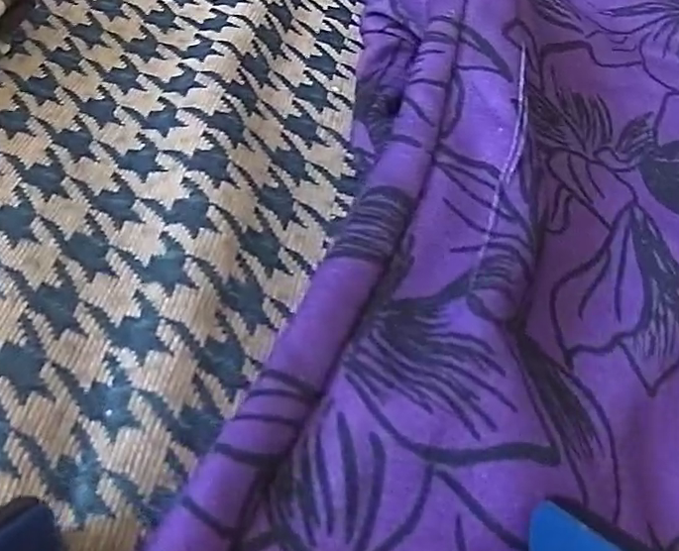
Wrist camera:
i need the depth for the surface at x=34, y=353
Use a full sentence.
=> From the viewpoint of this photo, the surface at x=34, y=353 is 17.1 cm away.
What's the spatial distance between the houndstooth mattress at x=38, y=265 and the surface at x=41, y=532? Use a full sentence.
=> A string stretched from the houndstooth mattress at x=38, y=265 to the surface at x=41, y=532 would measure 9.0 cm.
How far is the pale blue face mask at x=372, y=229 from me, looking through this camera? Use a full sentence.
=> I can't spot any pale blue face mask.
